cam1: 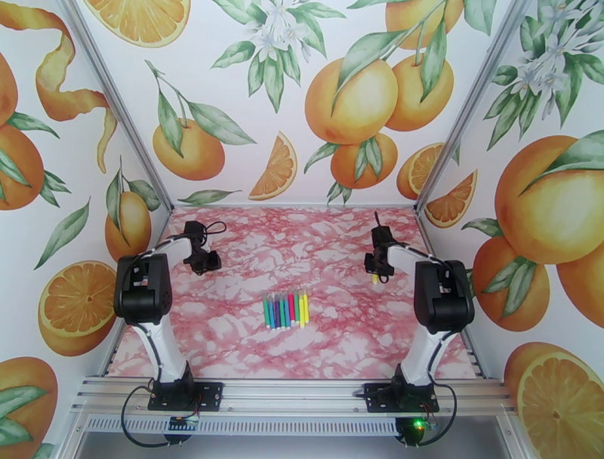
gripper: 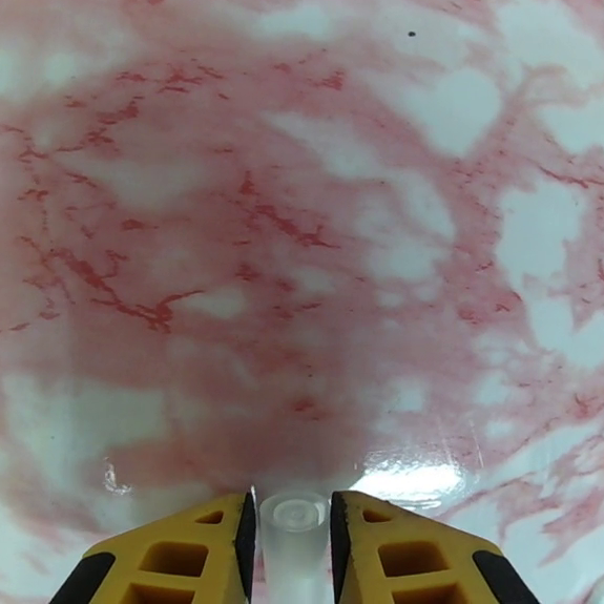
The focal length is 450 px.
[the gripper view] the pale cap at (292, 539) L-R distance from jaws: 0.3 centimeters left.
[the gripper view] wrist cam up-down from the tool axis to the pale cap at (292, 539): 1.0 centimeters down.
